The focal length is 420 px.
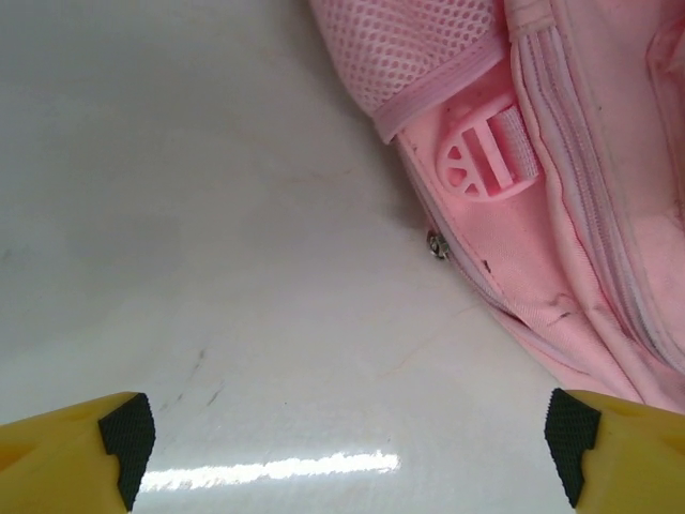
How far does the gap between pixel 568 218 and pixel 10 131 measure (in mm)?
188

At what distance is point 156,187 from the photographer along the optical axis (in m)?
0.142

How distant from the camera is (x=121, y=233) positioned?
5.44 inches

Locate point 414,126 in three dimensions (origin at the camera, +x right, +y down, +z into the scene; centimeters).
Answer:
(2.6, -4.6, 15.3)

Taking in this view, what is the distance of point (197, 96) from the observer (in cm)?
14.7

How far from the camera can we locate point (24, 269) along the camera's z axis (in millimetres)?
127

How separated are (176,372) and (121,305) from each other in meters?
0.030

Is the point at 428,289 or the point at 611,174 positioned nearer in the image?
the point at 611,174

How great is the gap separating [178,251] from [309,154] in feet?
0.202

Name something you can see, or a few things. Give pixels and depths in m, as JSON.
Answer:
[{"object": "pink buckle", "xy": [487, 161], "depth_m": 0.149}]

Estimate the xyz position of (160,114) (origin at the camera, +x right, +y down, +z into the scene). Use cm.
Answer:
(-6.2, -4.8, 14.2)

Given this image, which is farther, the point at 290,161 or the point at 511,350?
the point at 511,350

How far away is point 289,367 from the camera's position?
16.6cm

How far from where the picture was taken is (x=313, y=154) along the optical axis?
166 millimetres

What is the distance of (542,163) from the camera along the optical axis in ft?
0.485

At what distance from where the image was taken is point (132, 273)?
14.0 cm

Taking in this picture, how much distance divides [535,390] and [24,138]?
9.88 inches
